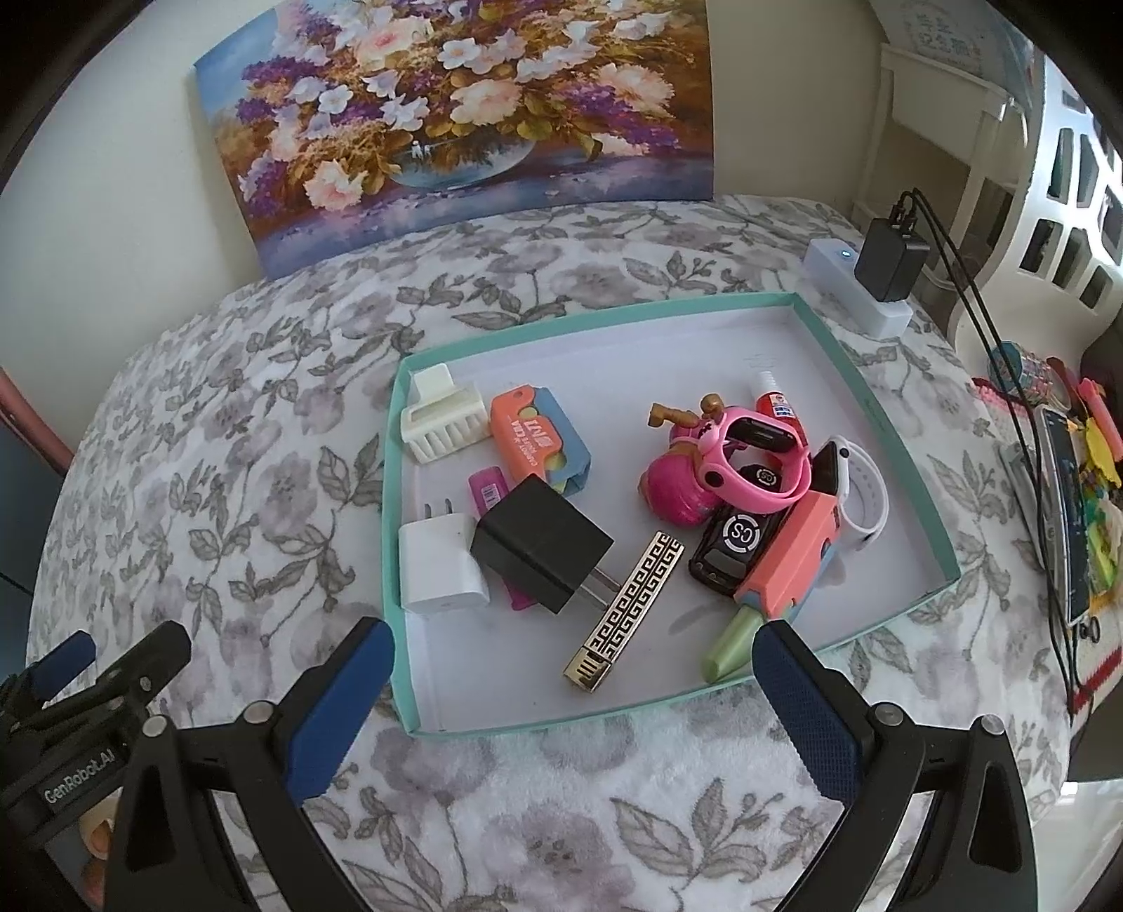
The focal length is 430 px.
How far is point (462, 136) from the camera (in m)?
0.340
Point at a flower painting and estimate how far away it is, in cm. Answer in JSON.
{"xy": [489, 137], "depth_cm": 34.4}
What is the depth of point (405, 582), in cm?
19.5
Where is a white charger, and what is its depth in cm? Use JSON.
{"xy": [439, 571], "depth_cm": 19.6}
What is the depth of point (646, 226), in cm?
37.5
